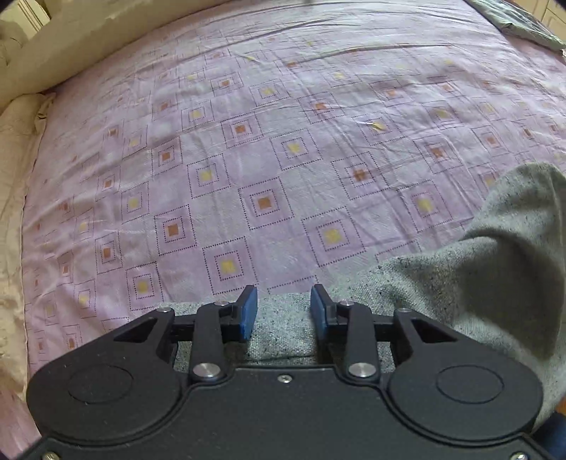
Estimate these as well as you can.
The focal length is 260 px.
Which has the lower depth value, the purple patterned bed sheet located at (265, 159) or the point at (451, 209)? point at (451, 209)
Which has the lower depth value, the point at (194, 114) or the point at (304, 27)? point at (194, 114)
Which has the lower depth value, the point at (339, 209) or the point at (300, 332)? point at (300, 332)
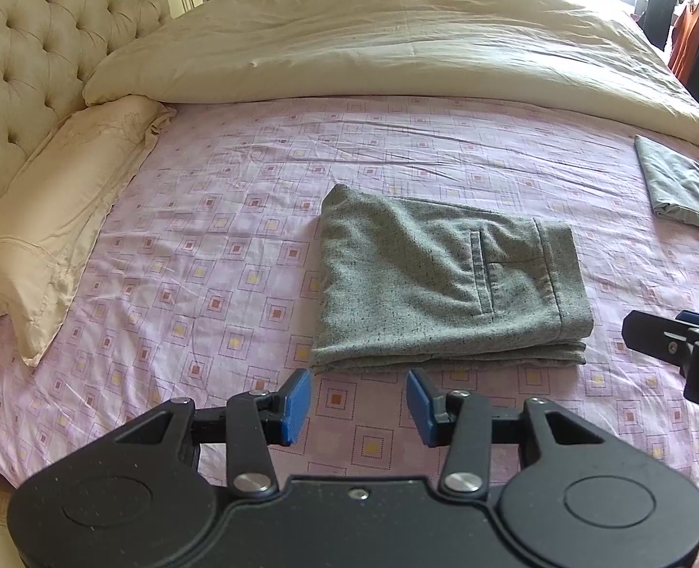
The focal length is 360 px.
Which has the lower depth value, the pink square-patterned sheet located at (202, 249) or the cream duvet located at (380, 42)? pink square-patterned sheet
Which has the lower depth value, the folded speckled grey wool pants located at (444, 280) or the point at (164, 200)? folded speckled grey wool pants located at (444, 280)
Which has the lower depth value, the point at (466, 23) or the point at (390, 409)? point at (390, 409)
